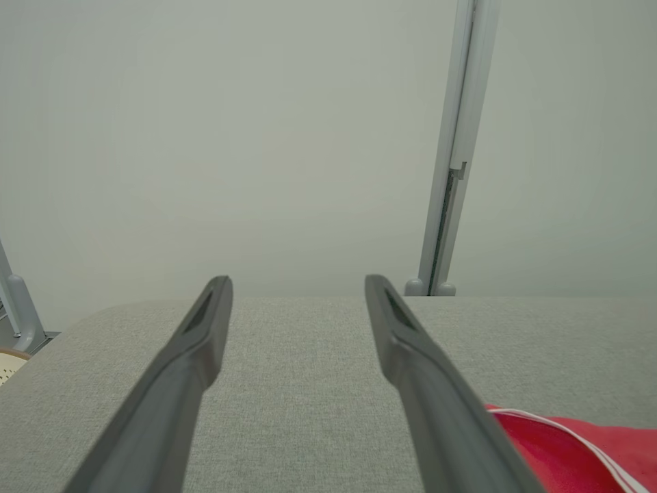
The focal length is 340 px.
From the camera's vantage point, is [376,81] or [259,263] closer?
[376,81]

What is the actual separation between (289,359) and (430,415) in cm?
27.3

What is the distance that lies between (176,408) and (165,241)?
2.489 ft

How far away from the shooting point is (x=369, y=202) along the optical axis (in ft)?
2.357

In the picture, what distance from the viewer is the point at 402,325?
0.085 metres

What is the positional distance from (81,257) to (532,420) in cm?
89.2

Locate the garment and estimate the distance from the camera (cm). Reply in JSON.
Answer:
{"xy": [586, 445], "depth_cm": 19.9}

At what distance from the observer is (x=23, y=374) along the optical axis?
0.314 metres

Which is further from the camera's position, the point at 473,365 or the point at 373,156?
the point at 373,156

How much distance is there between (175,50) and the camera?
600 millimetres

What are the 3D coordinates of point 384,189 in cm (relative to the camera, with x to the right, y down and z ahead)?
(11.5, -11.7, 70.9)

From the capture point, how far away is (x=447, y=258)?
75.9 centimetres

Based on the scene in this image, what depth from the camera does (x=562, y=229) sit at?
729 mm

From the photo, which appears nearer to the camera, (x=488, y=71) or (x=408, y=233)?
(x=488, y=71)

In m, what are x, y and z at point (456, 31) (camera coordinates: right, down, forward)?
(0.222, -0.374, 0.606)

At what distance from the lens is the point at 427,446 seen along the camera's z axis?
6.5 centimetres

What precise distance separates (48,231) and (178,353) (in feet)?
2.922

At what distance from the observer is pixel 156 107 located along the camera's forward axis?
634 mm
